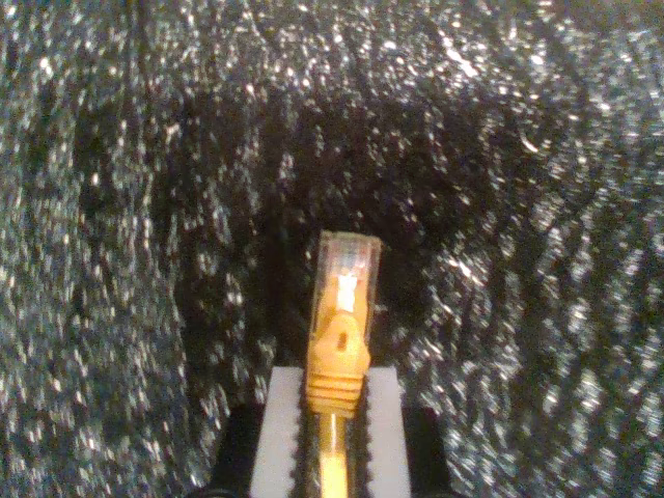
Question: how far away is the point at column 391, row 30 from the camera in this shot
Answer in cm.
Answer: The camera is 13.1 cm from the point at column 391, row 30.

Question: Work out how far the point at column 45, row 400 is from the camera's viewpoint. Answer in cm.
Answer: Estimated at 15.2 cm.

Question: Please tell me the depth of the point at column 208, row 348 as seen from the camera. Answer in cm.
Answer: Close to 15.2 cm.

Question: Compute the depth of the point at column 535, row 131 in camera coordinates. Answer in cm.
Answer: 14.2 cm from the camera.

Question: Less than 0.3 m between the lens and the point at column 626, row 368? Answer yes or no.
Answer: Yes.

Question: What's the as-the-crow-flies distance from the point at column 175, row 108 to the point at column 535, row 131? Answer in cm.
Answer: Estimated: 7.9 cm.

